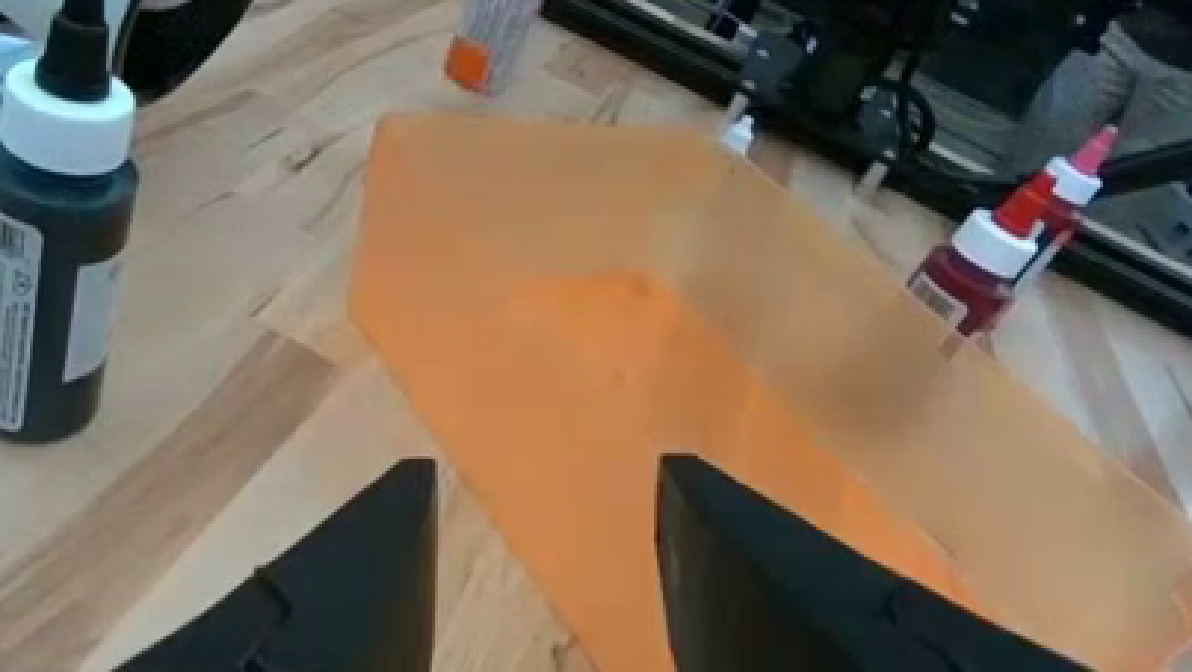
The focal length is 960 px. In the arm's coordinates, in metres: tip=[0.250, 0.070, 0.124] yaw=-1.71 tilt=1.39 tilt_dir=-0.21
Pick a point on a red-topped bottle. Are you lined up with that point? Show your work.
Red-topped bottle: at (971, 267)
Going straight down, the gripper lands: below the image
Offset right in the image ≈ 0.210 m
Offset up in the image ≈ 0.253 m
Image right, in the arm's axes = (cos(yaw), sin(yaw)) = (cos(-1.71), sin(-1.71)) = (-0.139, -0.990)
Image up, in the arm's axes = (-sin(yaw), cos(yaw)) = (0.990, -0.139)
Move = offset right × image right + offset up × image up = 0.210 × (-0.139, -0.990) + 0.253 × (0.990, -0.139) = (0.221, -0.243) m
New position = tip + move = (0.250, 0.070) + (0.221, -0.243) = (0.471, -0.173) m
Distance to move = √(0.221² + (-0.243)²) = 0.328 m
Lined up (within 0.02 m)? 0.328 ≥ 0.02, so no
